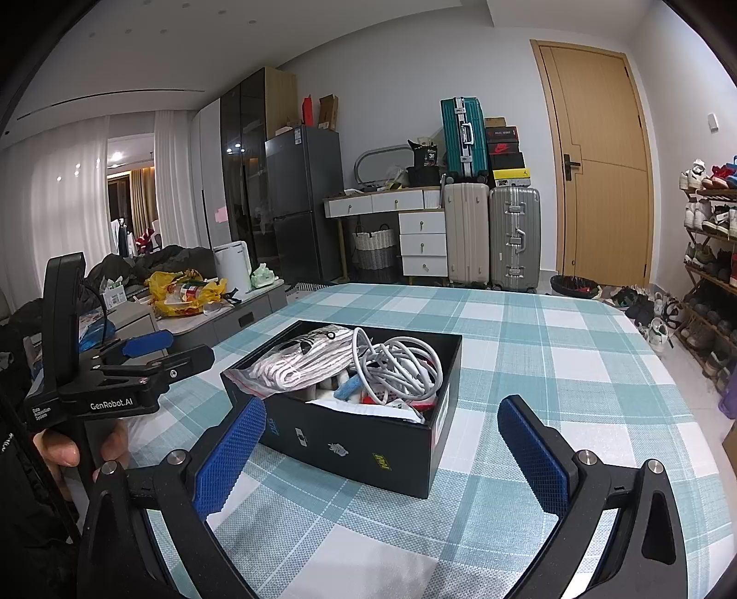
(1) depth of the spot at pixel <164, 391>
Measure in mm. A rough figure will do.
Solution: 131 mm, roughly.
(2) Relative to the camera, is the spot at pixel <198, 351> farther off than the spot at pixel <400, 143>?
Solution: No.
(3) I'm trying to figure out if the spot at pixel <617, 384> or the spot at pixel <311, 524> is closer to the camera. Which?
Solution: The spot at pixel <311, 524> is the nearer one.
(4) What's the distance from my viewpoint to the spot at pixel <350, 266> (mm)? A rough figure will do.
Solution: It's roughly 2472 mm from the lens.
(5) How far is the spot at pixel <239, 294> from where the picture was taken (mm)? A rough figure will do.
Solution: The camera is 1059 mm from the spot at pixel <239, 294>.
(6) How distant is the spot at pixel <239, 294> from the spot at pixel <350, 266> (mm)? A rough figure will do.
Solution: Approximately 1492 mm.
(7) Give the 3D distance separating the spot at pixel <198, 351> and the spot at pixel <164, 391>. Measure in mm. A rough figure will do.
Solution: Around 45 mm.
